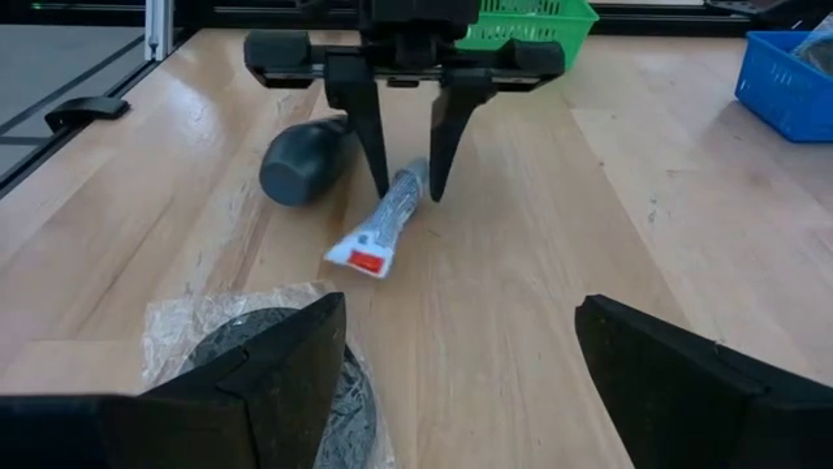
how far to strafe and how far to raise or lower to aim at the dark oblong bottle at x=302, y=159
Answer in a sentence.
7.8 cm to the left and 1.2 cm up should do it.
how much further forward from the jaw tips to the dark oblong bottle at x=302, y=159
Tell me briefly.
Around 14.9 cm to go.
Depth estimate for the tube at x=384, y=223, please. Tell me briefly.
Somewhere near 23.3 cm.
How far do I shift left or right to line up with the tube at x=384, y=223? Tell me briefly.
Approximately 2.9 cm to the left.
